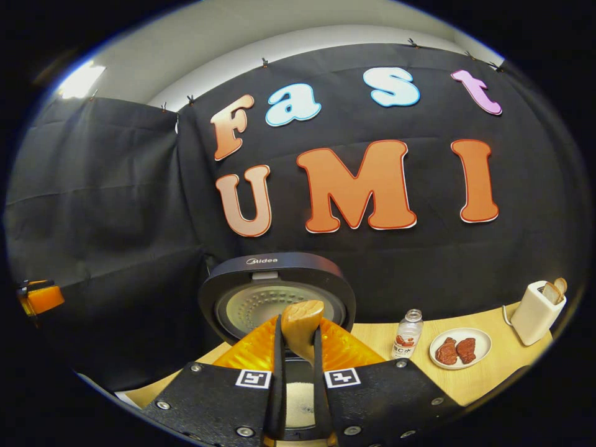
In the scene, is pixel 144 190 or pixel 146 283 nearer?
pixel 146 283

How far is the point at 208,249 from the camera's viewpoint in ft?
3.18

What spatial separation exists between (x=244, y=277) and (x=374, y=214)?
48.6cm

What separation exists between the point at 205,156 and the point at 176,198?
0.29 metres

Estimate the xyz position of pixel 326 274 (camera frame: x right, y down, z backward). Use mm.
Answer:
(32, 64, -215)

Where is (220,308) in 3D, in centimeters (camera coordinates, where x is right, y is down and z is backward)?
(-11.4, 14.2, -25.3)

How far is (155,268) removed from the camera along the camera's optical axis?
0.69 metres

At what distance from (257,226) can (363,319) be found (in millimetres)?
596

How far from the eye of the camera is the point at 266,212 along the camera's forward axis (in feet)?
2.50

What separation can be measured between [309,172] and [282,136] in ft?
0.67

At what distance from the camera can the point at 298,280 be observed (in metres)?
0.22

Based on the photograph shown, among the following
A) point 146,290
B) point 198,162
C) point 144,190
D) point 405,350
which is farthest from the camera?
point 198,162

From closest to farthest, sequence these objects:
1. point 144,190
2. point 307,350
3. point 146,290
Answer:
point 307,350 < point 146,290 < point 144,190

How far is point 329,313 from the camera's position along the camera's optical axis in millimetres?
268

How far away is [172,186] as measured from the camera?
0.89 m

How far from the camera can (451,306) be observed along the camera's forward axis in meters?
0.50

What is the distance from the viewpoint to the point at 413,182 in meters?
0.53

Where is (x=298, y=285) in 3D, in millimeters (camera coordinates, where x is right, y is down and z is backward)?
(1, 86, -233)

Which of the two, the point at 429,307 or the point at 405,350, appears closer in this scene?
the point at 405,350

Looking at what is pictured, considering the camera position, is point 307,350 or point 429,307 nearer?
point 307,350

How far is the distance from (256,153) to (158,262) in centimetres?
68.8

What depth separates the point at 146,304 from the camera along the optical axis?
23.22 inches

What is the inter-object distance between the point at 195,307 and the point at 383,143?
1148 millimetres
